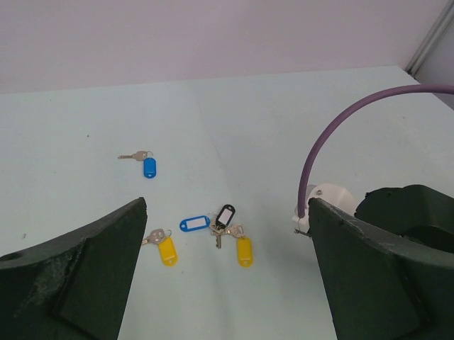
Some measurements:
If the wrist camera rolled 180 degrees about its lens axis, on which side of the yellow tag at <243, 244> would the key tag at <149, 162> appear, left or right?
right
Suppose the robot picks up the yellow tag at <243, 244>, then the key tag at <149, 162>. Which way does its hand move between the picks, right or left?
left
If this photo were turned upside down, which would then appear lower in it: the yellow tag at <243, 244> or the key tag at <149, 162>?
the key tag
